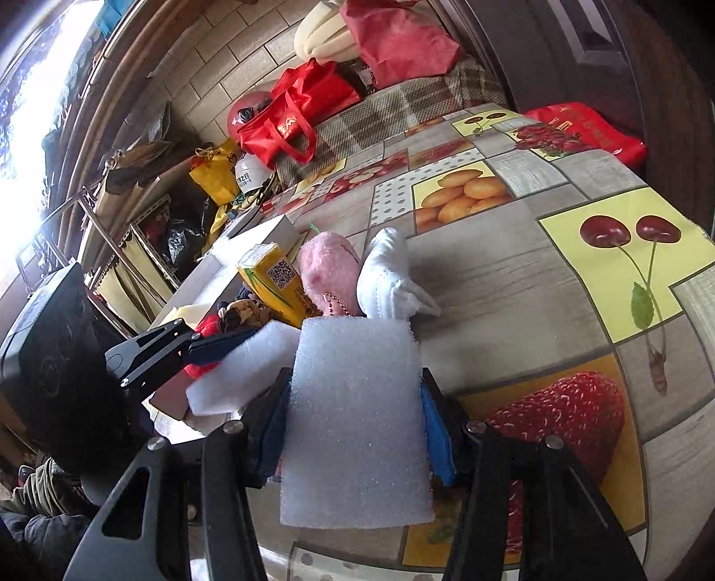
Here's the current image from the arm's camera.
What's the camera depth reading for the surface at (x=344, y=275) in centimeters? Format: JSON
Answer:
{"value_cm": 17.4}
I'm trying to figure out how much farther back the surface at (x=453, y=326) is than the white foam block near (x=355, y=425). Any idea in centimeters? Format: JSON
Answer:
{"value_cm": 5.6}
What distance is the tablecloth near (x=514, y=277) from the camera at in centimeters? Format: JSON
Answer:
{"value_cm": 14.7}
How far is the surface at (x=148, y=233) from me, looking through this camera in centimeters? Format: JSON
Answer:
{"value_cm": 102.8}
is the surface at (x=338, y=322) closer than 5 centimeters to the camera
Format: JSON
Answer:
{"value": false}
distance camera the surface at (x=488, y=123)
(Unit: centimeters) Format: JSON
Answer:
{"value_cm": 36.2}
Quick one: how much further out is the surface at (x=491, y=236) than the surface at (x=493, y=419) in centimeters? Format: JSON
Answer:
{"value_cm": 8.1}
